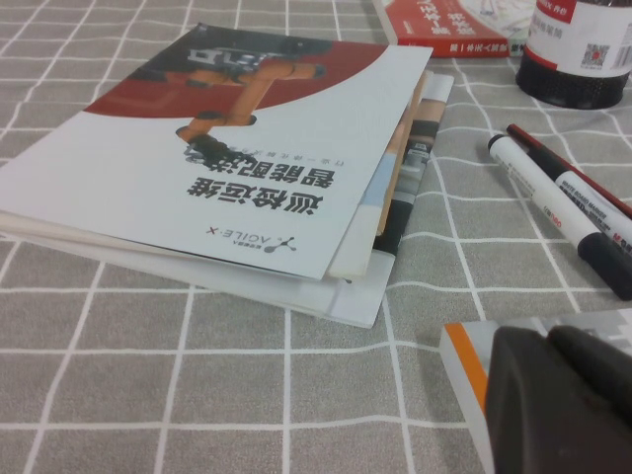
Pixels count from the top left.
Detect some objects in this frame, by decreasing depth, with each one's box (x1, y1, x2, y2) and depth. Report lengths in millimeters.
1. red book: [373, 0, 536, 57]; 545 mm
2. black plastic jar: [516, 0, 632, 110]; 441 mm
3. marker pen: [488, 135, 632, 301]; 316 mm

